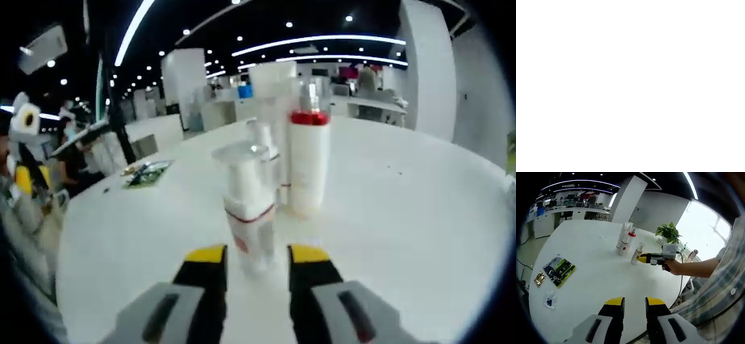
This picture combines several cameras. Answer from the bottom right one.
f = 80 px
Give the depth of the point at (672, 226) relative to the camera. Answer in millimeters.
943 mm
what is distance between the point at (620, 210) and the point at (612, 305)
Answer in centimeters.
291.8 cm
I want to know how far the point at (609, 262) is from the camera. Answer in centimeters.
34.4 cm
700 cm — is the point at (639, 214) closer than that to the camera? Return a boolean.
True
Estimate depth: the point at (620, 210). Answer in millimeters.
2230 mm
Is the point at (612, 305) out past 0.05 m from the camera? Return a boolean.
True
